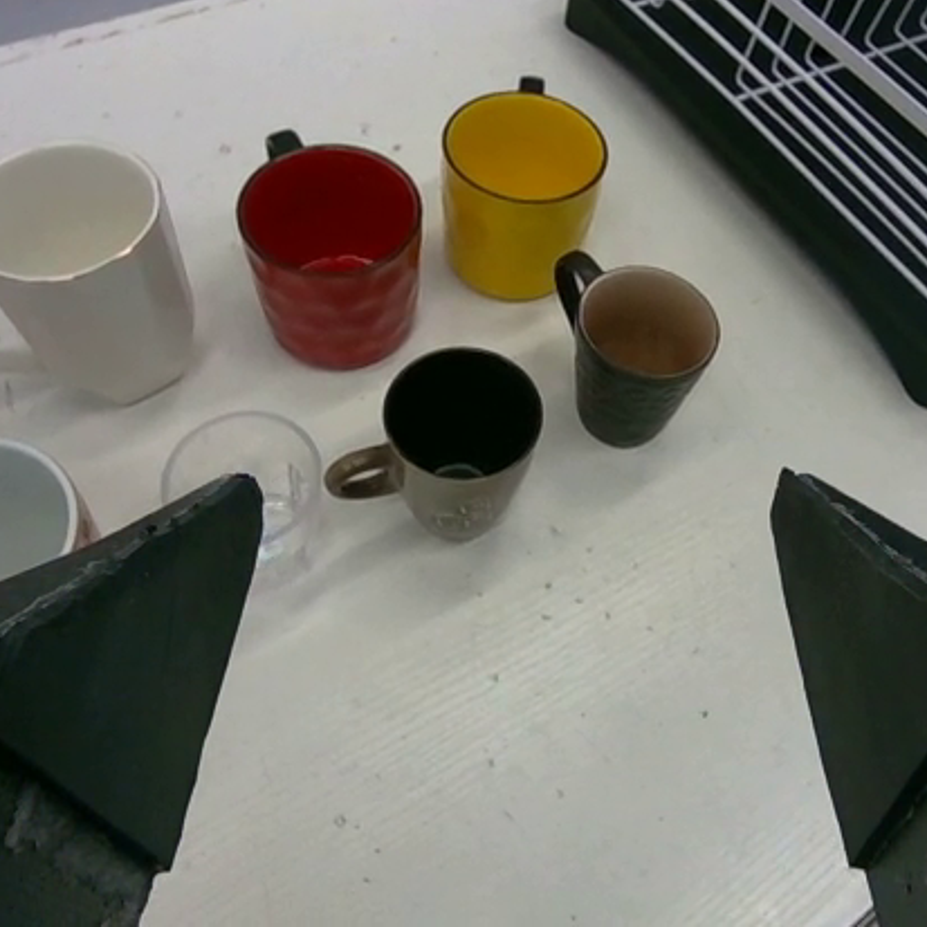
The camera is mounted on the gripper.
Bucketing x into two bins where bin 0 is the left half, which does the white mug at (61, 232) fall in, column 0 or column 1? Format: JSON

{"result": "column 0"}

Would a sideways shift to the camera's right take the gripper toward or away from the white mug? Format: JSON

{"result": "away from"}

